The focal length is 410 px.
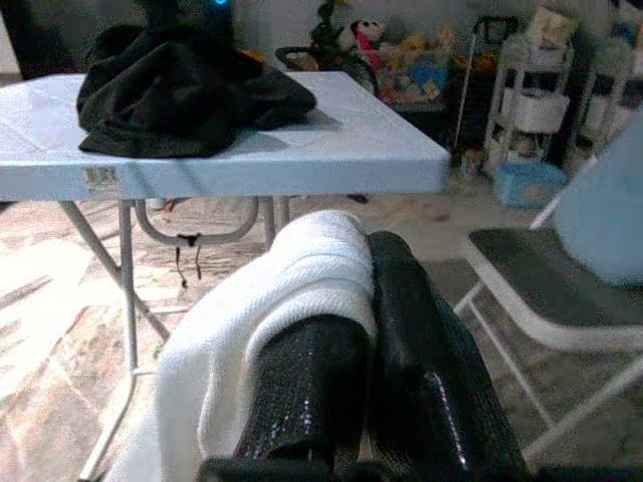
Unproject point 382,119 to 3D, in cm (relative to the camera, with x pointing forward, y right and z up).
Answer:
(57.5, 8.5, 16.8)

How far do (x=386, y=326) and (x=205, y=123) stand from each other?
0.41 meters

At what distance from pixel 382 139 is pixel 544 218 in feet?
2.19

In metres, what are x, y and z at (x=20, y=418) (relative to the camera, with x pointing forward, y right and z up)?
(0.959, -0.719, -0.428)

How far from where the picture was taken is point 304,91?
0.53m

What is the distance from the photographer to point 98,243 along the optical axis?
2.667 ft

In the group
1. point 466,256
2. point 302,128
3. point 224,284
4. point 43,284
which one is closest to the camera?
point 224,284

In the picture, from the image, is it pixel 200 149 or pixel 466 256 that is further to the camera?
pixel 466 256

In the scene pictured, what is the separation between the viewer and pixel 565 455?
0.85m

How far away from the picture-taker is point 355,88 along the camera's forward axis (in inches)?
32.08

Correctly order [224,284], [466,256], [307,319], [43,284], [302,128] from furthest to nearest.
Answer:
[43,284] > [466,256] > [302,128] > [224,284] > [307,319]

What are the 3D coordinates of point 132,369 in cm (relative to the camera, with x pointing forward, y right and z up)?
(89.5, -42.4, -29.1)

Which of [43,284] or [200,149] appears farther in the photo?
[43,284]

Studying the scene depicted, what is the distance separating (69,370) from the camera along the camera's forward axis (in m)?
1.08

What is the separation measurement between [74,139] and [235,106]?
183 millimetres

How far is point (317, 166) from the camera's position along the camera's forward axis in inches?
16.33

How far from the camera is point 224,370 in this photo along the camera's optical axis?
68mm

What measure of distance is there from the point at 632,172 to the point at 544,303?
334mm

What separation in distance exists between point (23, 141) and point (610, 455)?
1.16 metres

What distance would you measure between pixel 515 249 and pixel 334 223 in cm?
87.0

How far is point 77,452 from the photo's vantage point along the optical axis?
2.891 feet

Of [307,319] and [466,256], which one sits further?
[466,256]

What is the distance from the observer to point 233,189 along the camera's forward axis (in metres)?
0.42
